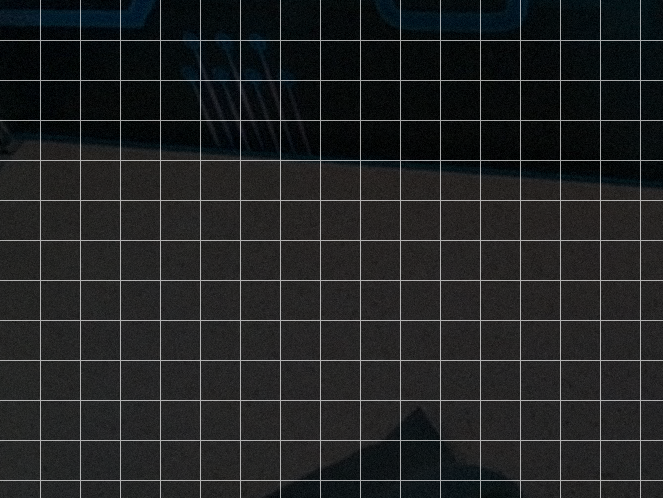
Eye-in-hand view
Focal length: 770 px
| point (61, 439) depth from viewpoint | 636 mm |
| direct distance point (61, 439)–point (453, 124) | 432 mm |
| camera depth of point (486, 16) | 626 mm |
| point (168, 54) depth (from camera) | 796 mm |
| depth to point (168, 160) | 857 mm |
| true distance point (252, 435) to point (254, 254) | 190 mm |
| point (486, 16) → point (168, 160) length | 392 mm |
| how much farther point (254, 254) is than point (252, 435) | 132 mm |
